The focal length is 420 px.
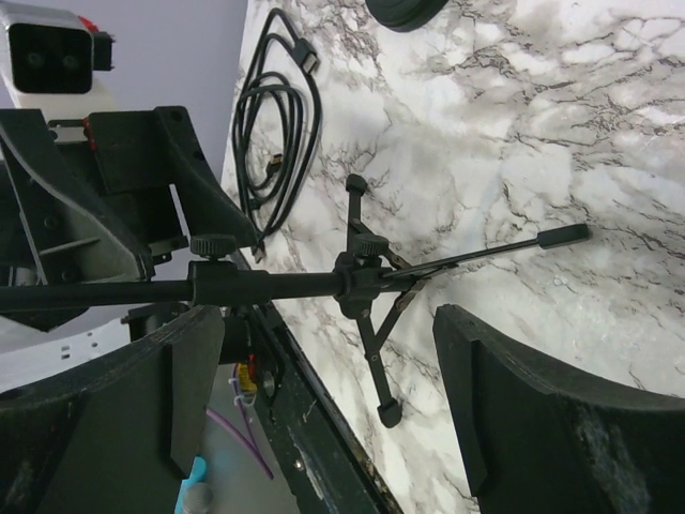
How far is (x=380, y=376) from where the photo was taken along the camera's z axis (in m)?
0.297

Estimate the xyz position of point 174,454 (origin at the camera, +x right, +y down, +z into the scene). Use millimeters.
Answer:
(-43, 49, 104)

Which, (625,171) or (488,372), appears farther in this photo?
(625,171)

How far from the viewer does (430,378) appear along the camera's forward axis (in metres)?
0.287

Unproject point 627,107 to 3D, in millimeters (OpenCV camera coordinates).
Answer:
(124, -67, 182)

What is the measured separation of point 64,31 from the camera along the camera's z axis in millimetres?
236

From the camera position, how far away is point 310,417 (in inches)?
17.07

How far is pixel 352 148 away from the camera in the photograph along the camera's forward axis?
366 millimetres

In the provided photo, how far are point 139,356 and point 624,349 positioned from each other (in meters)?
0.193

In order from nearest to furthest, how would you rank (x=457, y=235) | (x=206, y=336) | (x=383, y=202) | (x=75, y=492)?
(x=75, y=492)
(x=206, y=336)
(x=457, y=235)
(x=383, y=202)

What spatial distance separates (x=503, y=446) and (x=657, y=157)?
0.501 ft

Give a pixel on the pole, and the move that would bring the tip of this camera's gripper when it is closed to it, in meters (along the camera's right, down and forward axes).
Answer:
(289, 286), offset (-0.024, -0.005, 0.081)

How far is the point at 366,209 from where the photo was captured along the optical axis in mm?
349

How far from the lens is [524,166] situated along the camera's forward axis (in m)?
0.225

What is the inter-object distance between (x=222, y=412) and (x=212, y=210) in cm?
53.7

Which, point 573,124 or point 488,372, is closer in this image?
point 488,372

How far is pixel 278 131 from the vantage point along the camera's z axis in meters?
0.497

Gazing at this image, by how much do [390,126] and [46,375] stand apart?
0.425 m
